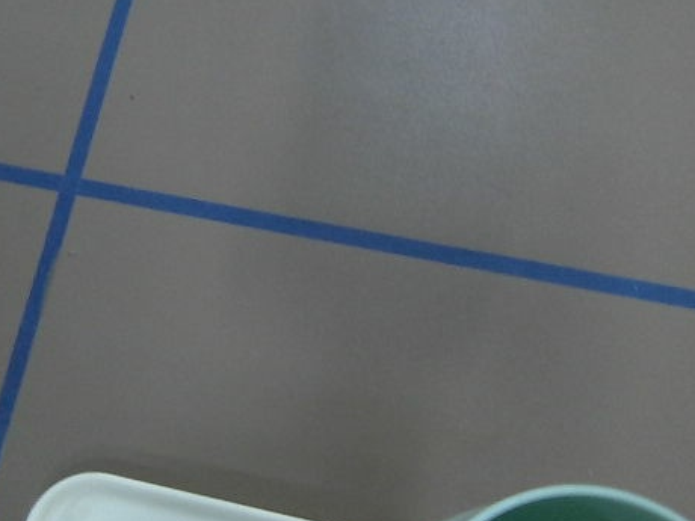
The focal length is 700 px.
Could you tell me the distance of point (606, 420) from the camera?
1.171 ft

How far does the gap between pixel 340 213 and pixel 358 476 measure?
13.8 centimetres

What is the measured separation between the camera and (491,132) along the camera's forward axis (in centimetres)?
38.5

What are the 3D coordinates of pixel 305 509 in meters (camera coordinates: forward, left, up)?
(0.352, 0.021, -0.127)

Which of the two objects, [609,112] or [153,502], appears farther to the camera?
[609,112]

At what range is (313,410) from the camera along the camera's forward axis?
0.361 metres

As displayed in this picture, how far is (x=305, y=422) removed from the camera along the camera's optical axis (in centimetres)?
36.0

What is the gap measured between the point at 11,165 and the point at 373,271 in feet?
0.698

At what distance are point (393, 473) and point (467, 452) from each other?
0.039m

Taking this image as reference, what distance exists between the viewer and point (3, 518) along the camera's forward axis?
35.4 cm

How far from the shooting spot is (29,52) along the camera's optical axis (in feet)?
1.311

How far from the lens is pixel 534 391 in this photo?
14.18 inches

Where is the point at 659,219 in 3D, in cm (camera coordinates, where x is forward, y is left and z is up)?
(37.4, -16.4, 2.1)

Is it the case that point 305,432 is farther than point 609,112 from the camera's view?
No

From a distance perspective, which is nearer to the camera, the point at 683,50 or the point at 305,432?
the point at 305,432

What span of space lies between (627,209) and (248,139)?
0.208 meters

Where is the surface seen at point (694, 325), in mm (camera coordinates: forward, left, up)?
(364, -178, -34)

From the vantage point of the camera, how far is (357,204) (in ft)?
1.244

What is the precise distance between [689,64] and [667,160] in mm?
57

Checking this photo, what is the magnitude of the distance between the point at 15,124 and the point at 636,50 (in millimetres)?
350

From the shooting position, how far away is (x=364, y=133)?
0.386 m
